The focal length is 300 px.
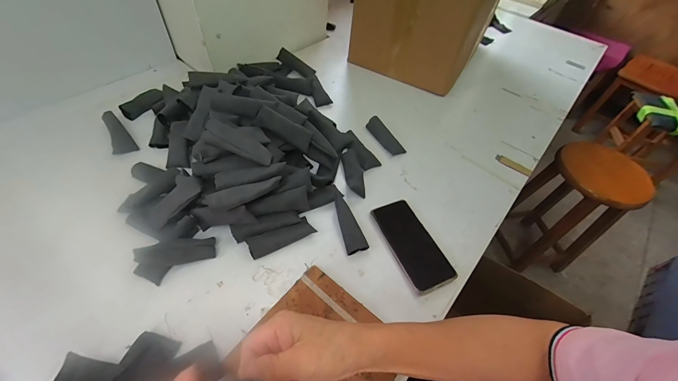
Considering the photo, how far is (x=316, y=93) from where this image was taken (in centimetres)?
73.9

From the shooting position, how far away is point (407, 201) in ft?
1.805

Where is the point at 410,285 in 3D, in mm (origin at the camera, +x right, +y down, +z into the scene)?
(111, 147, 464)

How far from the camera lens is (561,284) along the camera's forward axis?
4.441 feet

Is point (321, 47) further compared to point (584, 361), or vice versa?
point (321, 47)

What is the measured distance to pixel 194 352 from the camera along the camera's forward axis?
1.242 ft

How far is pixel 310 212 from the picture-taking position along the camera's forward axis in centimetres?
53.5

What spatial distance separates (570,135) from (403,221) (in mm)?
2117

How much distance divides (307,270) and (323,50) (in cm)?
75.8

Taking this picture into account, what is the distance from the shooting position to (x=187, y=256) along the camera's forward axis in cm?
44.7

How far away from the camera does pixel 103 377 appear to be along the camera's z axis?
1.150 feet

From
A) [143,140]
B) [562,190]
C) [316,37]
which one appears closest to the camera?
[143,140]

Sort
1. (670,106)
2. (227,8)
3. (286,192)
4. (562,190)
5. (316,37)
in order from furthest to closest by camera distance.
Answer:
(670,106) > (562,190) > (316,37) > (227,8) > (286,192)

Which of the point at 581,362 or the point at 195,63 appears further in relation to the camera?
the point at 195,63

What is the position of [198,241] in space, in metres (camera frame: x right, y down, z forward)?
(-0.216, 0.078, 0.456)

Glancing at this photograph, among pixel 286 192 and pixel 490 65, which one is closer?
pixel 286 192

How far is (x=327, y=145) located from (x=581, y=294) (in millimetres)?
1467

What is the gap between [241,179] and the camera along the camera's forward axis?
44.2 cm

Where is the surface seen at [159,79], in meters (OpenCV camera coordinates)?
(-0.472, -0.292, 0.781)

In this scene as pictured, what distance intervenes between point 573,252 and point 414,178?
112.8cm

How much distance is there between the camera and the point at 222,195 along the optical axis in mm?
422

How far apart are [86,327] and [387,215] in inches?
18.50

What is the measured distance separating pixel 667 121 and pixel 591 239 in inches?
27.45
